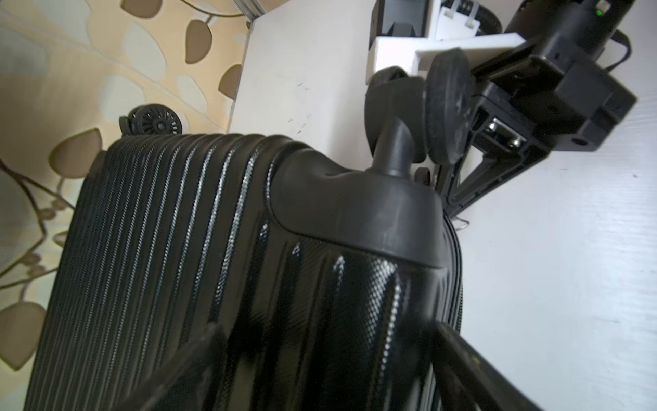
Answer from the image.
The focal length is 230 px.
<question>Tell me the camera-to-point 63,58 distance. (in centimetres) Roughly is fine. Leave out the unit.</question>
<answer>34</answer>
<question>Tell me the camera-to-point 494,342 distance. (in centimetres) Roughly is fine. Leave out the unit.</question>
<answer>22</answer>
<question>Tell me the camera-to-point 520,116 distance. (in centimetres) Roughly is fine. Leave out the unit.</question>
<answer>16</answer>
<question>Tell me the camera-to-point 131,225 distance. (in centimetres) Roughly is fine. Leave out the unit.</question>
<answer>15</answer>
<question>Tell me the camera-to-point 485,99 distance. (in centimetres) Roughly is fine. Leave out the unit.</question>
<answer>15</answer>
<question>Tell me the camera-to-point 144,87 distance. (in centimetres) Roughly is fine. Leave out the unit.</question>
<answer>43</answer>
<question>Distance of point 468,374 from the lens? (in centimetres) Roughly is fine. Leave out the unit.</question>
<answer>7</answer>
